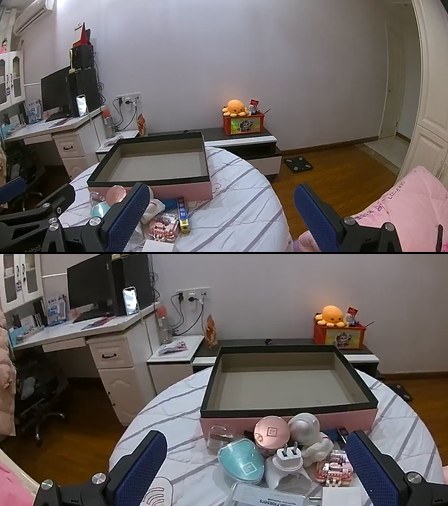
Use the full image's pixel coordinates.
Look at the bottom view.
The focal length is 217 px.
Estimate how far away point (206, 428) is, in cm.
31.8
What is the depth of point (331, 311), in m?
1.29
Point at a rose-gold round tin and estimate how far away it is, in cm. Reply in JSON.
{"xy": [271, 431], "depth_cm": 26.3}
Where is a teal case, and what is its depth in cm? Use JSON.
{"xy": [241, 463], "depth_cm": 25.5}
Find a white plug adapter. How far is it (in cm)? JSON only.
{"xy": [290, 457], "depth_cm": 23.6}
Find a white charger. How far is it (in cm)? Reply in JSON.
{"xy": [341, 500], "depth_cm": 20.5}
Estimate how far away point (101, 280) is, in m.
1.17
